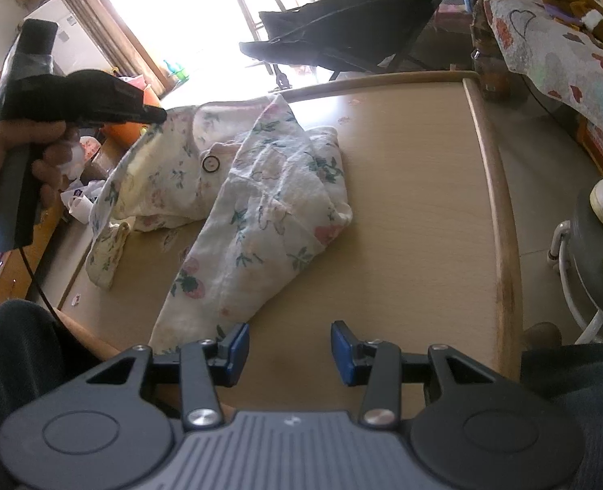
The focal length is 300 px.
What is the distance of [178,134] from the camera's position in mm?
265

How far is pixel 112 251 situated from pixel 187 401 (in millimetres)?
290

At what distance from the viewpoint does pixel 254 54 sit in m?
0.656

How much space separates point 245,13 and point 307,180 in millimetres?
1944

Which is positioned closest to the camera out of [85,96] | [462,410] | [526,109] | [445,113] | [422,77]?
[462,410]

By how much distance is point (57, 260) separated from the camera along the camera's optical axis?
1.495 metres

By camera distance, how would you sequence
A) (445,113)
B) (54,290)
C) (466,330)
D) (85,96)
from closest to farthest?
(466,330) → (85,96) → (445,113) → (54,290)

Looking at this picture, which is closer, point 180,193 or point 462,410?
point 462,410

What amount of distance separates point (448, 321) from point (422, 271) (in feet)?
0.117

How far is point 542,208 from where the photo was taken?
59.5cm

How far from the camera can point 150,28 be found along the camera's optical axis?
222.4 cm

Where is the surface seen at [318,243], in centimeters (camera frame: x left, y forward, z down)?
(-1.1, 19.0, -0.1)

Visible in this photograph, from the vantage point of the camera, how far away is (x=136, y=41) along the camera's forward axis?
85.26 inches

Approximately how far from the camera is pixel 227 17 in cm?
227.7

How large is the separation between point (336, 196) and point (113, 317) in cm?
24.1

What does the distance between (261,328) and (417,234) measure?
0.390 feet

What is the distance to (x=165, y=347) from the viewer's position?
17.7 cm

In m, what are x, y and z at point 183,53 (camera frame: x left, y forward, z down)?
(1.222, 2.536, -2.046)

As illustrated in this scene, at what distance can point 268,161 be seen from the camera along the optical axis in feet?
0.697

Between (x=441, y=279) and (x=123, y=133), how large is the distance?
7.858 ft

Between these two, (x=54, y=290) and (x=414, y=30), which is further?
(x=54, y=290)

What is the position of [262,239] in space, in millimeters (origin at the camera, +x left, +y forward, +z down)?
(24, 185, -3)

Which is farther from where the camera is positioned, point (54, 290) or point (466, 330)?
point (54, 290)
